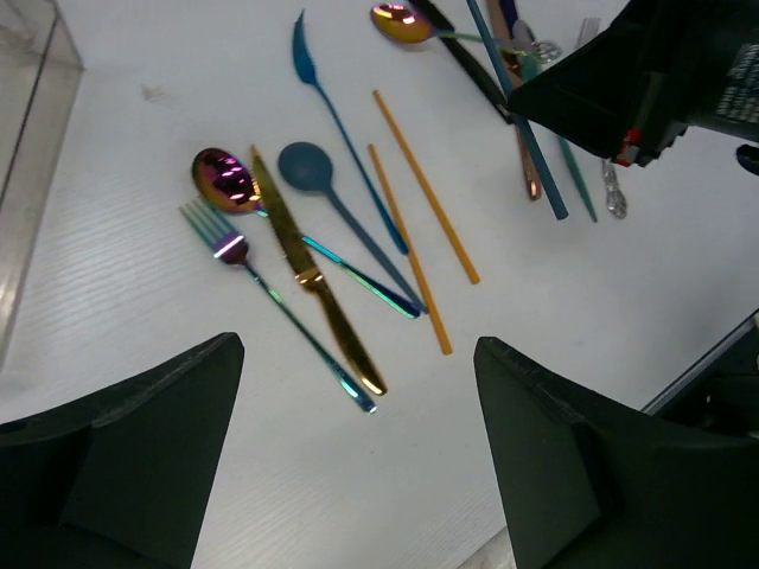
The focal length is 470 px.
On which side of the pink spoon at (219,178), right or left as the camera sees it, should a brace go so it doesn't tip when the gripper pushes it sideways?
left

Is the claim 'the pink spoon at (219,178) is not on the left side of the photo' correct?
no

